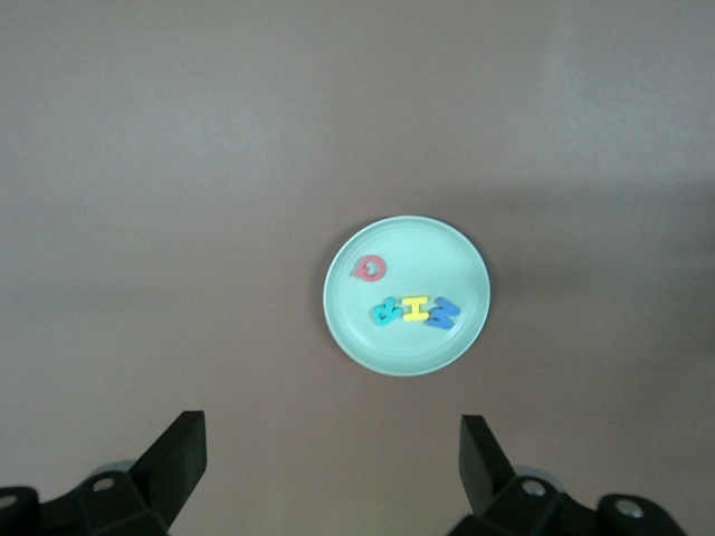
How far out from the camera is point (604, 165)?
1.664 feet

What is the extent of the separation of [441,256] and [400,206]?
3.12 inches

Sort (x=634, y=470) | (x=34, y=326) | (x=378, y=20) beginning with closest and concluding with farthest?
(x=378, y=20), (x=34, y=326), (x=634, y=470)

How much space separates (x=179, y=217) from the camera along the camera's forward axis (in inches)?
20.55

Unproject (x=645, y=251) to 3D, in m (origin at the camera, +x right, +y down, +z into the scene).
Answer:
(0.352, -0.026, 0.532)

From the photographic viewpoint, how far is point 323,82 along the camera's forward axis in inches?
19.13

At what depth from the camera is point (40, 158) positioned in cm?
50.5

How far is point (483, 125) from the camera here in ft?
1.630

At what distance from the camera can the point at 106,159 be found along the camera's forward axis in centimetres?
50.6

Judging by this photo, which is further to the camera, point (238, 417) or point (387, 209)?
point (238, 417)

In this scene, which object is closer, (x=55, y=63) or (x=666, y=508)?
(x=55, y=63)

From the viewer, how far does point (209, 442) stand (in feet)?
1.956

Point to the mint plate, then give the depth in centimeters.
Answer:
[413, 334], 55.2 centimeters

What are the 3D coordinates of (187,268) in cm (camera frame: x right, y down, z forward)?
(-21.6, -0.5, 53.7)

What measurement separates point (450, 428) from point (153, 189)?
0.490 m

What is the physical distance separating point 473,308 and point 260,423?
0.324 meters

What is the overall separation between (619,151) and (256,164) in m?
0.426

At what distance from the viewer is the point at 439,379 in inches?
22.53
